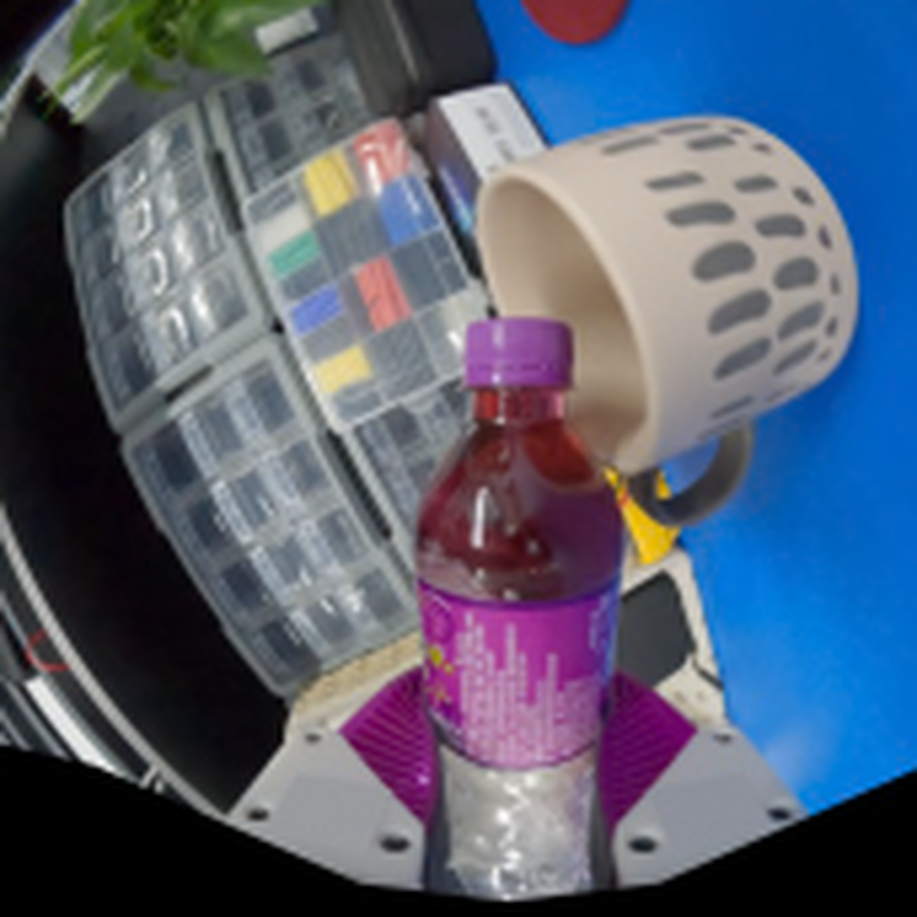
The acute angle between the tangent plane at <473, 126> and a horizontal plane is 90°.
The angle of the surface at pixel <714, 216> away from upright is 4°.
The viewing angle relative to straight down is 87°.
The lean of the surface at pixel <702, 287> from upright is 5°.
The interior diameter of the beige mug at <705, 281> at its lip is 3in.
